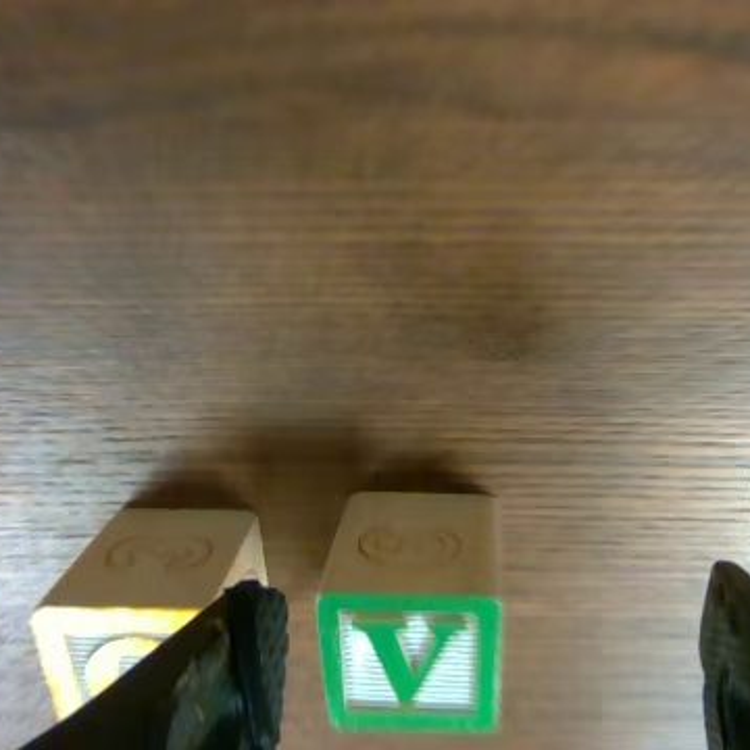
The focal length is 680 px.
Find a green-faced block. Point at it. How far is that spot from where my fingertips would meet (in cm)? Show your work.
Where the fingertips would meet: at (463, 616), depth ≈ 9.5 cm
Green-faced block: at (411, 603), depth ≈ 11.0 cm
Ahead = object depth − fingertip depth = 11.0 − 9.5 = 1.5 cm
Right of the fingertips ≈ -0.9 cm
Down from the fingertips ≈ 0.3 cm
Distance = √(ahead² + right² + down²) = √(1.5² + (-0.9)² + 0.3²) = 1.8 cm
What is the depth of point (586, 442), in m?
0.13
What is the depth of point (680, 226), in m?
0.12
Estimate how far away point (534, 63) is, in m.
0.11
